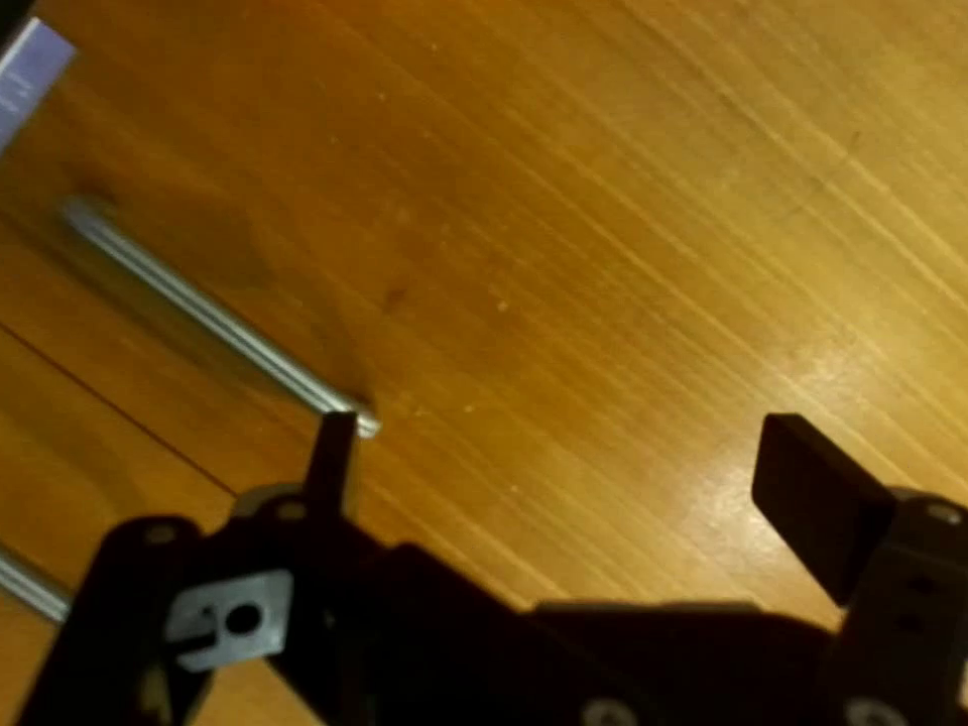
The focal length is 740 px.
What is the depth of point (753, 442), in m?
0.232
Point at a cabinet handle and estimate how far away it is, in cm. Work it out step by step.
Position in the image: (318, 394)
Endpoints: (63, 204), (374, 433)
Size in the image = sqrt((374 - 63)^2 + (433 - 204)^2) = 386 px
Physical size: about 11.1 cm
Depth = focal length * physical size / size in the image = 740 * 11.1 / 386 = 21.3 cm
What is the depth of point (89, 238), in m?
0.213
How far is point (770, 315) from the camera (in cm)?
22.9
